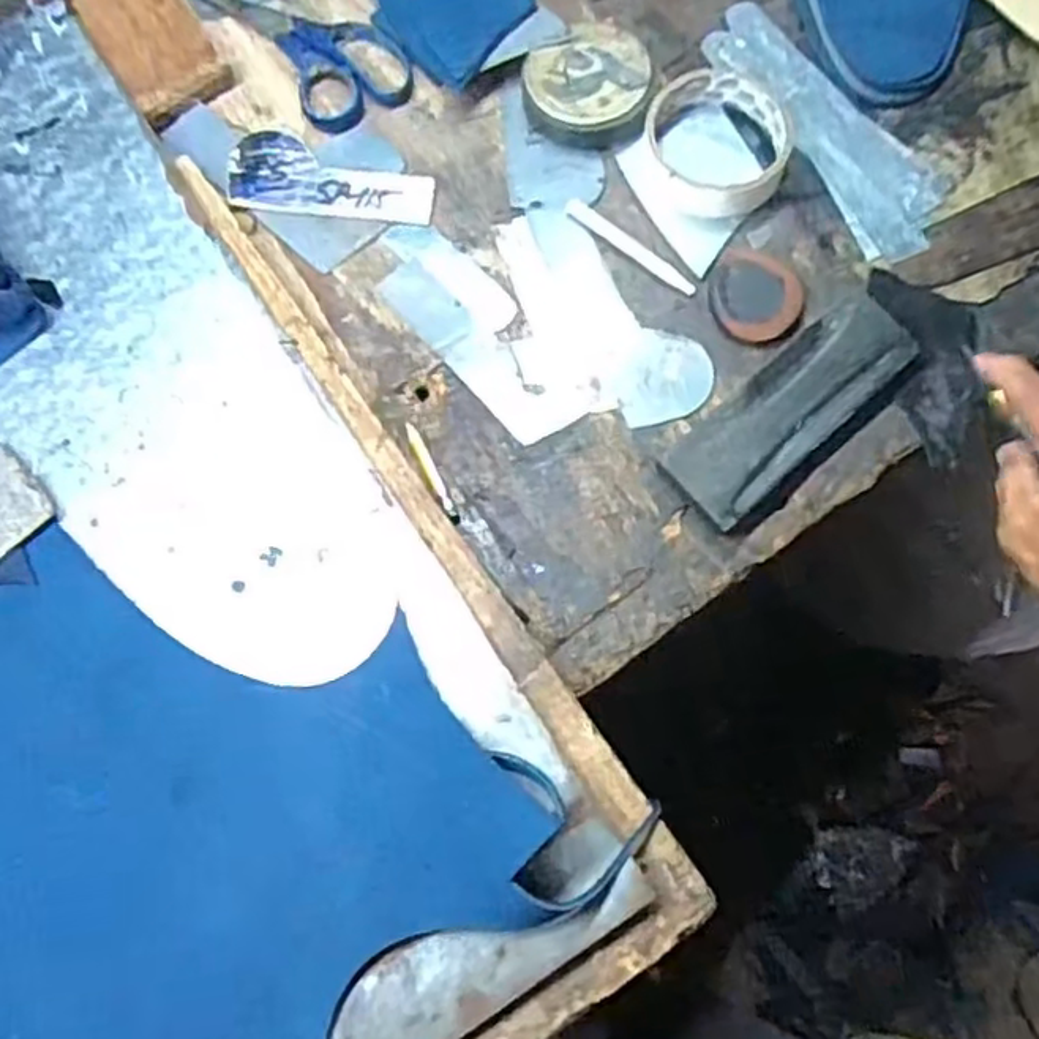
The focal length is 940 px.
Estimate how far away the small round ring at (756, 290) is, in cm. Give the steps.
Edge pixels: (707, 296), (806, 296)
Physical size ≈ 5.5 cm
Size in pixels = 806 - 707 = 99 px
Distance from the camera = focal length * physical size / size in pixels = 940 * 5.5 / 99 = 52.2 cm
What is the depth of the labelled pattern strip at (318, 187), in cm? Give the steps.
Edge pixels: (227, 168), (436, 187)
Physical size ≈ 12.6 cm
Size in pixels = sqrt((436 - 227)^2 + (187 - 168)^2) = 210 px
Distance from the camera = focal length * physical size / size in pixels = 940 * 12.6 / 210 = 56.4 cm
